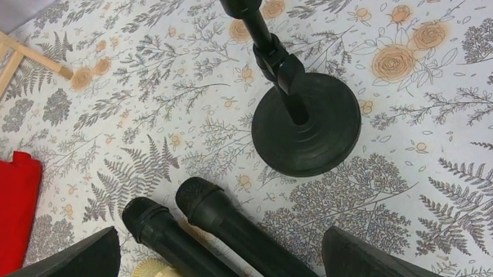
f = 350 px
How far the fingers are from the mic @ (205,205)? Round it.
Answer:
20 centimetres.
Please find the distance between the stand @ (307,117) and the gripper's fingertips. Round it.
Answer:
23 centimetres.
